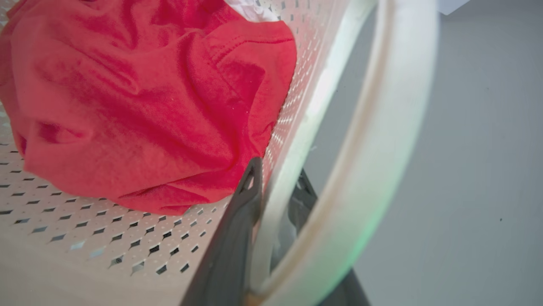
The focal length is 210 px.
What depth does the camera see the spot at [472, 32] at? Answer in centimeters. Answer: 40.8
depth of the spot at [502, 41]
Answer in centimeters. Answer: 40.6
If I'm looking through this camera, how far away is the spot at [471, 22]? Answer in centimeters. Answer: 40.8
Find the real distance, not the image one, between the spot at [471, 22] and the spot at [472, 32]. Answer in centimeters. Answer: 2.2
